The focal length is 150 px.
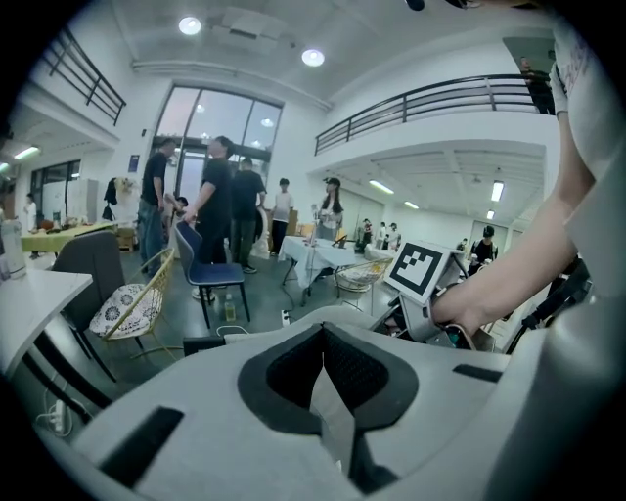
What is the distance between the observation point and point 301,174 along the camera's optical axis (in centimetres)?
435.0

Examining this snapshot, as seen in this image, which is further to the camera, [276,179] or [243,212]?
[276,179]

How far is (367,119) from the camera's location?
2617mm

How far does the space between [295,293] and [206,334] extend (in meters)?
1.083

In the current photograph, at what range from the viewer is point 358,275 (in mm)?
1272

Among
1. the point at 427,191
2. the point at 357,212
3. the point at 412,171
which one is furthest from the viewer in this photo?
the point at 357,212

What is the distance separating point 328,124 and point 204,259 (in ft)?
16.426

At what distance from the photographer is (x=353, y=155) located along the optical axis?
113.50 inches

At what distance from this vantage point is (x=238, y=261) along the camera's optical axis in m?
2.122

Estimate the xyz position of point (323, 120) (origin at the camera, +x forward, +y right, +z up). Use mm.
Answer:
(4072, 183, 4372)

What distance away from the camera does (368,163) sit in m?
3.360

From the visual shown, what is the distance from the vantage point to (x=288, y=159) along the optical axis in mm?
4016

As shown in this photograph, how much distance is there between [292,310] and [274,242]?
6.881ft

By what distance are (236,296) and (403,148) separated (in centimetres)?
327.6

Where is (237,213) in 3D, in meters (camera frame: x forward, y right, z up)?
(1.921, -1.145, 0.513)

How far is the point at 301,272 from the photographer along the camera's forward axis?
1.395 m

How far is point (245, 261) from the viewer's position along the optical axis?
2.126m

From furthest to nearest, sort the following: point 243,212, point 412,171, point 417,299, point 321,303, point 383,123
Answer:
point 412,171 → point 383,123 → point 243,212 → point 321,303 → point 417,299

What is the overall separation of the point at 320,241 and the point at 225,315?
4.323ft

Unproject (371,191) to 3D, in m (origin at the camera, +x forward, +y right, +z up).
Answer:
(5.673, 2.195, 2.416)

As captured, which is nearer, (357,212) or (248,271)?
(248,271)

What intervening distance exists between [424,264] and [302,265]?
1.282m

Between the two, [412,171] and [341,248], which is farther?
[412,171]
